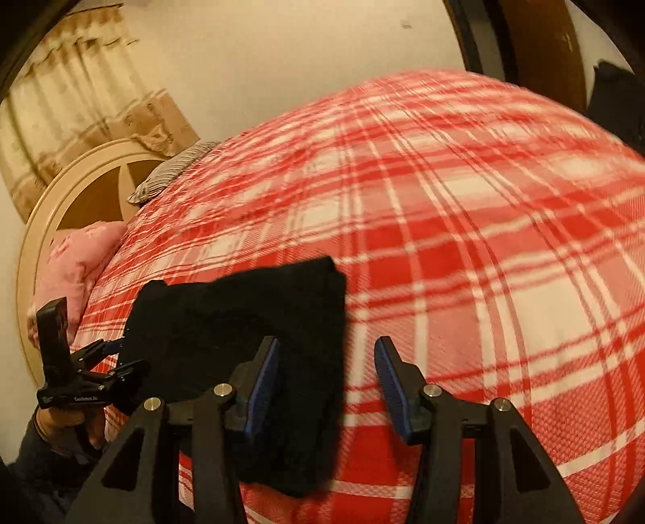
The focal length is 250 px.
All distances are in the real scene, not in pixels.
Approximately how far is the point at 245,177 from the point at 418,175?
424mm

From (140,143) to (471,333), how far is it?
6.212 ft

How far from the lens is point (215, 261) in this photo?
1.059 ft

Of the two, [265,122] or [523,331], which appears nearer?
[523,331]

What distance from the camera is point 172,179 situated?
1091mm

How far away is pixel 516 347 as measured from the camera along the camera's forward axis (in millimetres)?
98

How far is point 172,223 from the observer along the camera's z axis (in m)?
0.541

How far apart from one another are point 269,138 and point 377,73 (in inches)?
65.16

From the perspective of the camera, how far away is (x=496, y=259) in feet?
0.464

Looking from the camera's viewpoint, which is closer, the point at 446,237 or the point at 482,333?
the point at 482,333

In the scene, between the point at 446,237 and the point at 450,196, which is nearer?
the point at 446,237

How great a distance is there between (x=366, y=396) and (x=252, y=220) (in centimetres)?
30.7

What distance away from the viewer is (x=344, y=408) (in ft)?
0.428

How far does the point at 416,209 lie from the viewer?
0.220 meters

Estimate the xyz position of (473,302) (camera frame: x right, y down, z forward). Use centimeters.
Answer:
(9.0, 1.6, 13.2)

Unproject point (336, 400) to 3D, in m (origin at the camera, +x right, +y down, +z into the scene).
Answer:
(0.007, 0.071, 0.131)

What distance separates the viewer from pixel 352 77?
1613 mm
